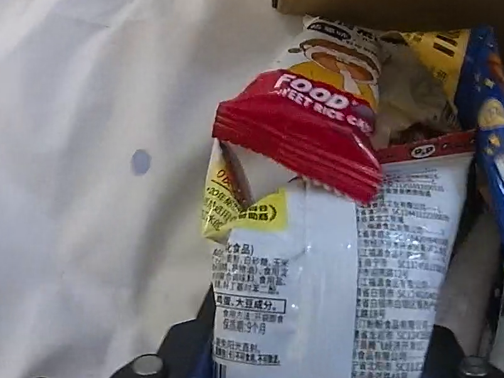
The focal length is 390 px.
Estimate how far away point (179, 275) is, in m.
0.13
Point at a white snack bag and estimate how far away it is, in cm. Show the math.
Pixel: (326, 286)
Opposite edges: (214, 257), (437, 298)
Span in pixels = √((437 − 214)² + (298 − 257)²) = 227 px
Real span ≈ 5.2 cm
Depth = focal length × real span / span in pixels = 390 × 5.2 / 227 = 8.9 cm
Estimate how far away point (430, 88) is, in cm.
15.5
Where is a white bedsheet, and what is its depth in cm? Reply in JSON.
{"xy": [99, 5], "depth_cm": 14.5}
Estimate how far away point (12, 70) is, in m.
0.13
